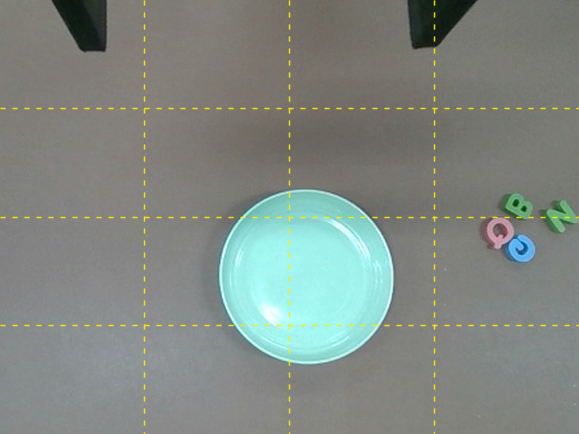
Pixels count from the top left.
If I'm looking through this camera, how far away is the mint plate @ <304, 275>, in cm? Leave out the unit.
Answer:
60.7
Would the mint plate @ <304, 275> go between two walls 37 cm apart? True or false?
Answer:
true
